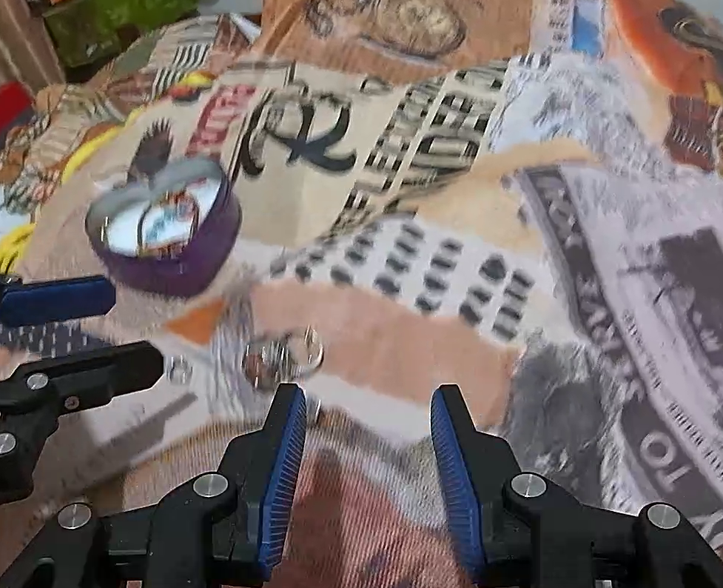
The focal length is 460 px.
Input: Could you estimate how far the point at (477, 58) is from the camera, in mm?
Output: 518 millimetres
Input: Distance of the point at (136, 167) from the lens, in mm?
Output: 321 millimetres
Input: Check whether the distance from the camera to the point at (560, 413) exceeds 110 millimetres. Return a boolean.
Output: true
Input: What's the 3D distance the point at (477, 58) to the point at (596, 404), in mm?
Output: 502 millimetres
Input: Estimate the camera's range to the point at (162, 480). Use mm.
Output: 142 millimetres
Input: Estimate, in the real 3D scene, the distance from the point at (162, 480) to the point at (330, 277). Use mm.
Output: 109 millimetres
